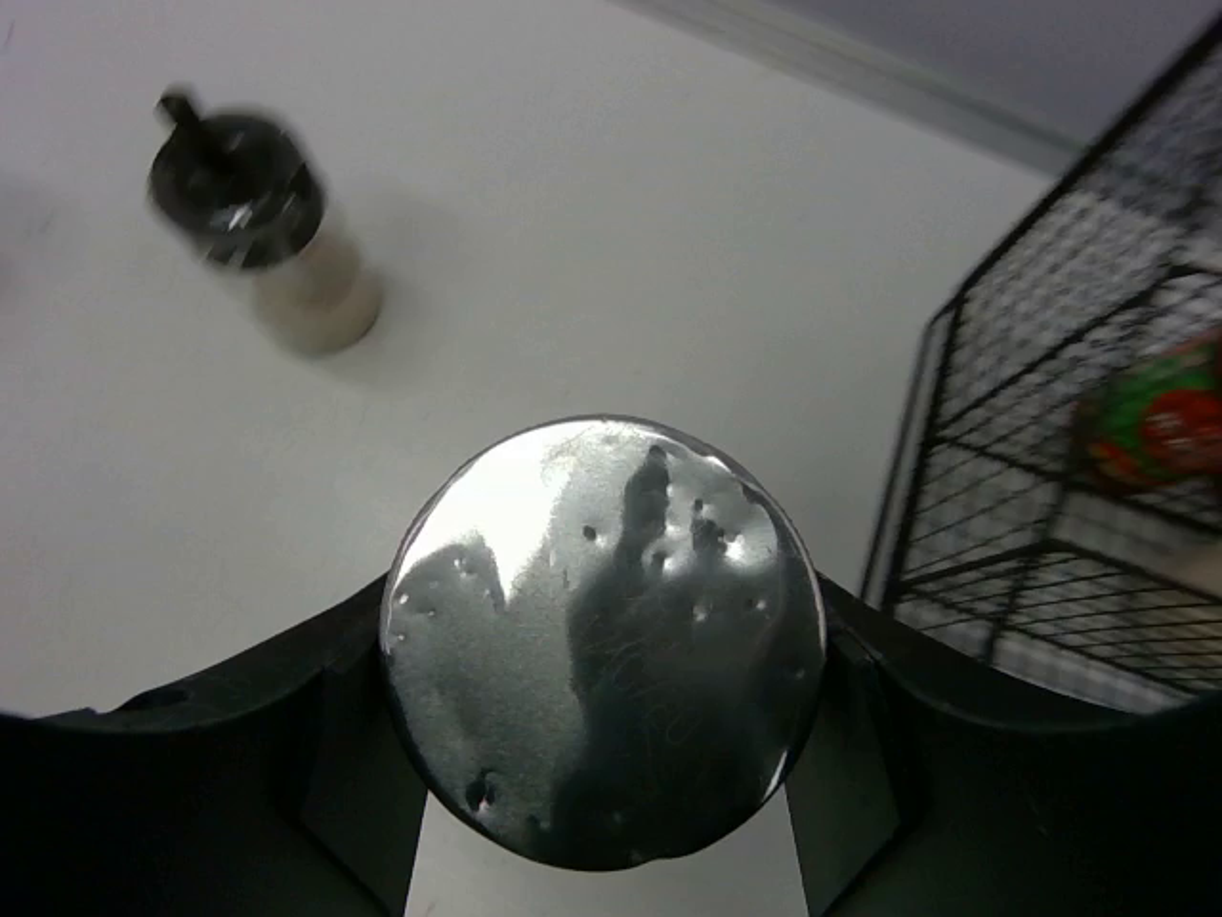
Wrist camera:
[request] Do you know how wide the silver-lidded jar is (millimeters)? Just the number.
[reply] 56
